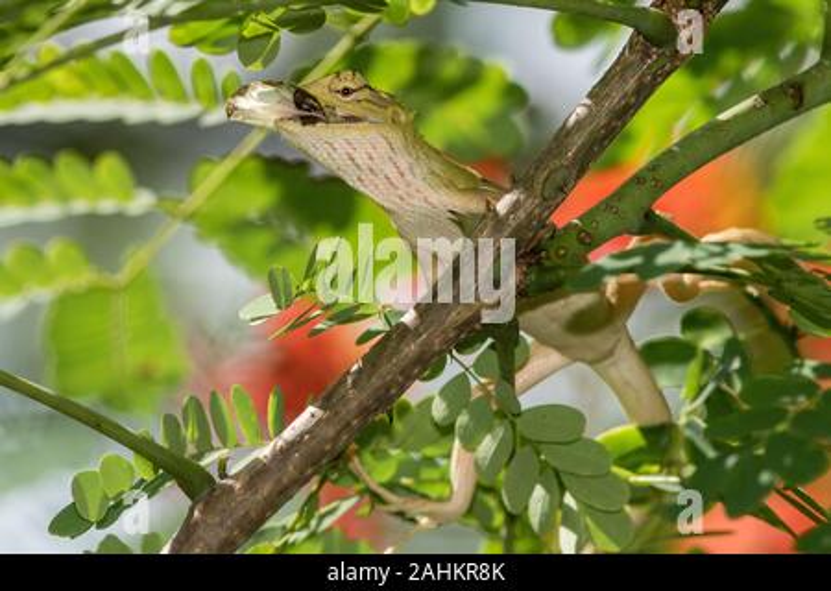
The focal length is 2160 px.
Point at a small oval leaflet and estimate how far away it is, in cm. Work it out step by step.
Location: (599, 490)
Edges: (564, 482), (628, 499)
Size in pixels = √((628 − 564)² + (499 − 482)²) = 66 px
Physical size ≈ 1.4 cm
Distance = focal length × physical size / size in pixels = 2160 × 1.4 / 66 = 45.8 cm
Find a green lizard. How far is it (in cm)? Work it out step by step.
Location: (445, 213)
Edges: (290, 84), (641, 423)
Size in pixels = √((641 − 290)² + (423 − 84)²) = 488 px
Physical size ≈ 11.2 cm
Distance = focal length × physical size / size in pixels = 2160 × 11.2 / 488 = 49.6 cm
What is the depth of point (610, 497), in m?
0.455
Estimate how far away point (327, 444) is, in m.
0.414
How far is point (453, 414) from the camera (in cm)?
45.2
